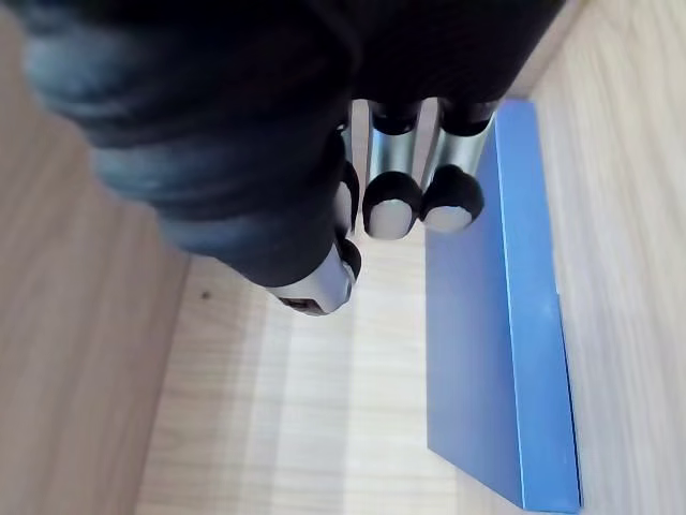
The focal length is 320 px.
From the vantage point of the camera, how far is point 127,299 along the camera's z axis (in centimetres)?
32.0

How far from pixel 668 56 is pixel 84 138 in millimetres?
394

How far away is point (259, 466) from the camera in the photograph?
0.392 m

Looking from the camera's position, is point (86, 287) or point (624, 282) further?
point (86, 287)

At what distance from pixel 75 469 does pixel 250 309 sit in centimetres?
24.4

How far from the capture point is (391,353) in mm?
443

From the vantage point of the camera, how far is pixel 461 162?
0.121 meters

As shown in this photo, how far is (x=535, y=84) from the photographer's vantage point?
0.966 feet

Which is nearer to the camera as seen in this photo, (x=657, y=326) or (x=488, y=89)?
(x=488, y=89)

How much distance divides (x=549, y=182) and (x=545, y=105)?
0.228 feet

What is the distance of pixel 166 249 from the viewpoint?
386 millimetres

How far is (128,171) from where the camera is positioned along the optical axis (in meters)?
0.054

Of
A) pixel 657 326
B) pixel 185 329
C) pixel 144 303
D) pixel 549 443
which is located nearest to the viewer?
pixel 657 326

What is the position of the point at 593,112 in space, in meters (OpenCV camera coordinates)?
(0.187, -0.114, 0.230)

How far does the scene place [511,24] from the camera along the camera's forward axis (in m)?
0.067

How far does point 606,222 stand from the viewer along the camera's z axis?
0.723 ft

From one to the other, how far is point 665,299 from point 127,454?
18.38 inches

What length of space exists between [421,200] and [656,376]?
0.187 metres

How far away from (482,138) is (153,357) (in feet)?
1.297

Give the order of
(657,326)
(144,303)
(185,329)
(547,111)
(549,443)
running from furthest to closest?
(185,329) > (144,303) > (547,111) > (549,443) > (657,326)

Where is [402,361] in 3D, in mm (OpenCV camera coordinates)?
(93, 124, 440)

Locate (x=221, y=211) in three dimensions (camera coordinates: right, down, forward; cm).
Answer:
(-2.1, -1.1, 6.1)
